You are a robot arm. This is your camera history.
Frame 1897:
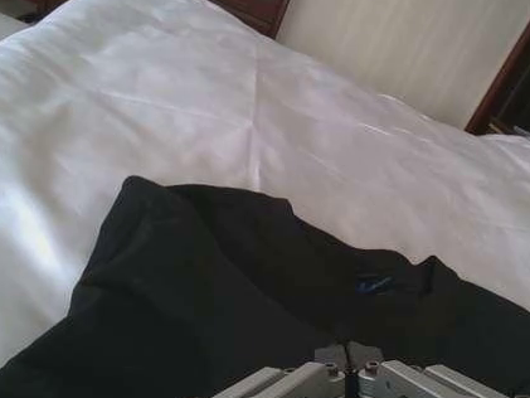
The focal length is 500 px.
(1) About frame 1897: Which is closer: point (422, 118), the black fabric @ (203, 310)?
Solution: the black fabric @ (203, 310)
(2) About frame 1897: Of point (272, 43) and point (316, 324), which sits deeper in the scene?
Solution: point (272, 43)
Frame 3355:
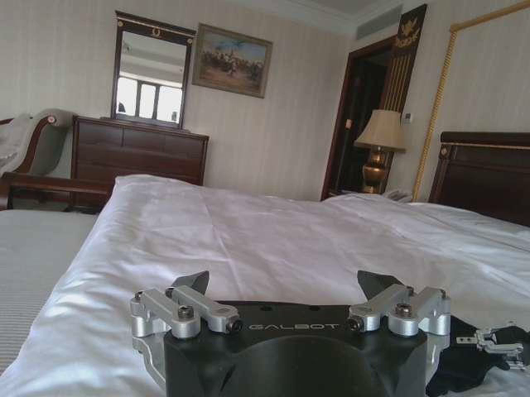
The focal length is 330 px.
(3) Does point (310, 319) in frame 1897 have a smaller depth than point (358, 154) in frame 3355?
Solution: yes
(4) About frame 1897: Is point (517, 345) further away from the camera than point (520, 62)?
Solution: no
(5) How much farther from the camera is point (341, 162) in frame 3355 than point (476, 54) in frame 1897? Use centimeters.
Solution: 64.6 cm
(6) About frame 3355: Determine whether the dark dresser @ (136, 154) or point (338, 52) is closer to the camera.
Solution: the dark dresser @ (136, 154)
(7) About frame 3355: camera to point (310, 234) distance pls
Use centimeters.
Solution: 110.5 cm
